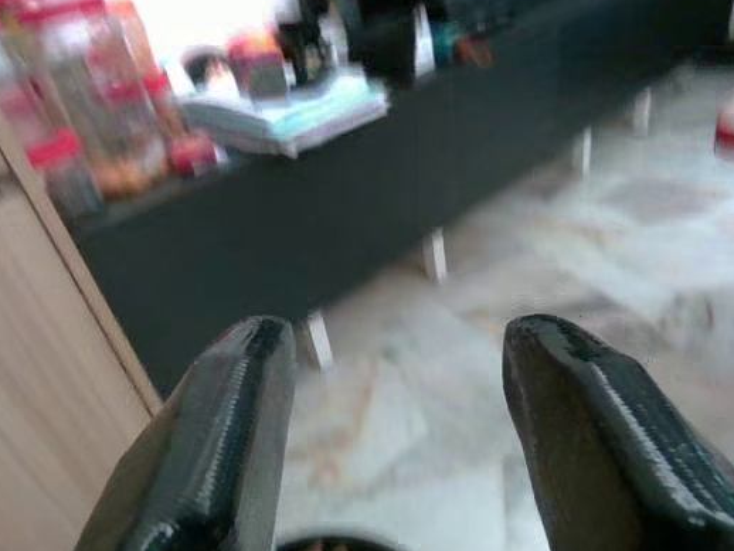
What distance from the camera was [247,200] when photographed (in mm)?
892

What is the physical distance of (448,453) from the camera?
3.424 feet

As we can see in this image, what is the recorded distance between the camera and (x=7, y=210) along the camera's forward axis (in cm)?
53.5

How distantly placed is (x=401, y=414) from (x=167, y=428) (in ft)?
3.641

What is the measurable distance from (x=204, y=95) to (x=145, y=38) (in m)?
0.123

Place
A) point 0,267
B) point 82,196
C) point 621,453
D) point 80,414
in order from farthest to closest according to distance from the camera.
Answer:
point 82,196
point 80,414
point 0,267
point 621,453

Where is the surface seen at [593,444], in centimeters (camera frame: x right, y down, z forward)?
(2.6, 2.0, 6.7)

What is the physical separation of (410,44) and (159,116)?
453 millimetres

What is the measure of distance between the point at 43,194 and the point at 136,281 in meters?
0.286

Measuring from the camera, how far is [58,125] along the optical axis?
0.795 meters

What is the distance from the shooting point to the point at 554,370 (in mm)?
79

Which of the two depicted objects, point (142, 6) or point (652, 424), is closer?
point (652, 424)

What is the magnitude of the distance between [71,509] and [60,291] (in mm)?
287

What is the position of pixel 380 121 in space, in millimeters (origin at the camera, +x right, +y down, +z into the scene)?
(23, -270, 1014)

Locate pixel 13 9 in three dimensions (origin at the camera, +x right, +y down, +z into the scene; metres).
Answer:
(-0.474, -0.357, 0.771)

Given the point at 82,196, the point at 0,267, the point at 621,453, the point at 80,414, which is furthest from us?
the point at 82,196

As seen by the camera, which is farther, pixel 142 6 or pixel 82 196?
pixel 142 6

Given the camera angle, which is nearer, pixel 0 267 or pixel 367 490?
pixel 0 267

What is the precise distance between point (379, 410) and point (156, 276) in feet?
1.747

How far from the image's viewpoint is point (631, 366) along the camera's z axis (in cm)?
7.5

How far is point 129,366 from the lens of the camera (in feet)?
2.224

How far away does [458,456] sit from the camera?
1.034m

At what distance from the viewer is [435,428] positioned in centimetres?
109.8
